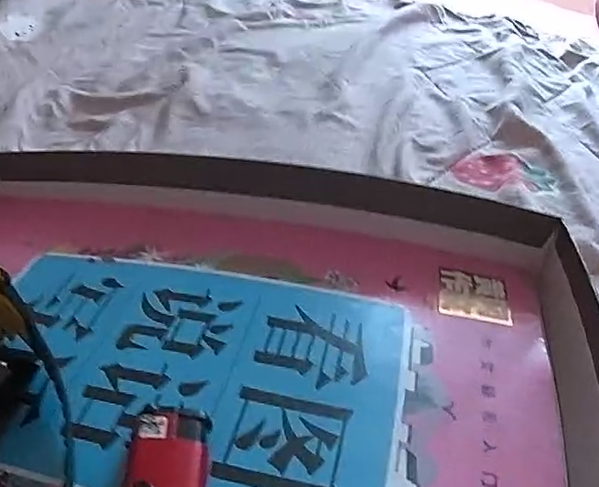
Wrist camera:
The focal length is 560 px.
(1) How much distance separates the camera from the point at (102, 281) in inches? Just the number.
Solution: 9.0
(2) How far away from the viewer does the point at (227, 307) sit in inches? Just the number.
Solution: 8.5
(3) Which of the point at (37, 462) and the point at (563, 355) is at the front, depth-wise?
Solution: point at (37, 462)
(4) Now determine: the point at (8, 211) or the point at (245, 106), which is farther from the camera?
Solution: point at (245, 106)
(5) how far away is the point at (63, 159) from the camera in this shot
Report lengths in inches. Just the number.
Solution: 11.1
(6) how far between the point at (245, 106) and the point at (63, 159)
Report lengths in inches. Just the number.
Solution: 6.6
